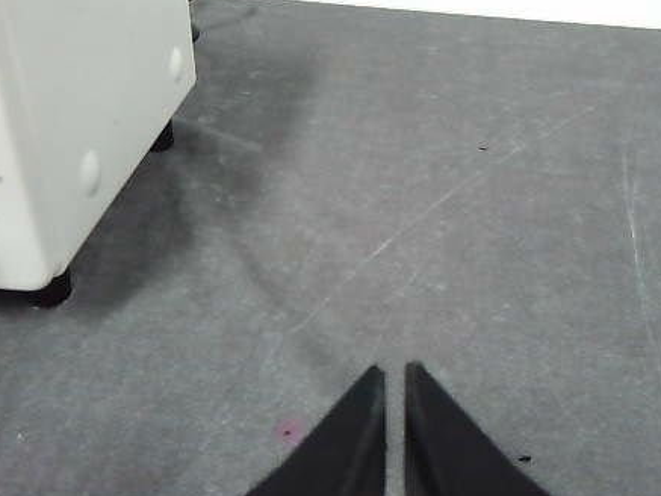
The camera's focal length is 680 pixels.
- camera range to the surface at (350, 331): 30.1 cm
- the surface at (250, 301) distance from viewpoint: 31.5 cm
- more remote of the surface at (277, 360) and the surface at (212, 159): the surface at (212, 159)
- the surface at (68, 350) observed depth: 28.9 cm
- the surface at (155, 401) camera range: 26.9 cm
